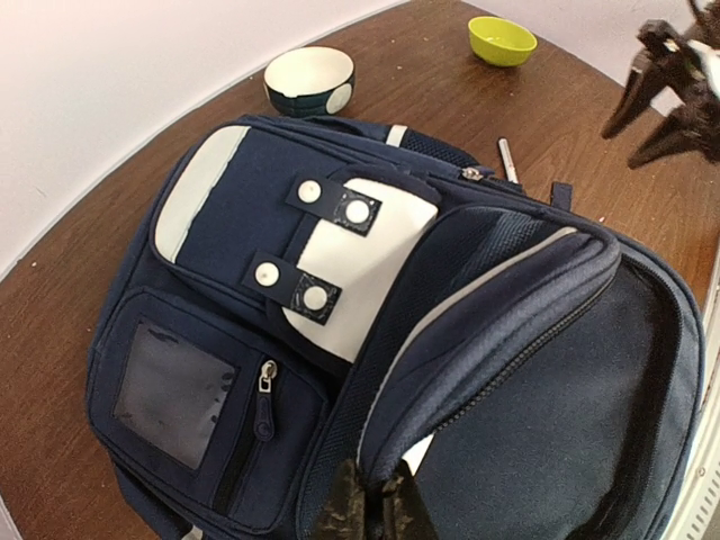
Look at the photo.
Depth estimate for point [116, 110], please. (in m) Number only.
0.397
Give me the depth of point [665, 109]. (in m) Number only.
0.510
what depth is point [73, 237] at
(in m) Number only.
0.380
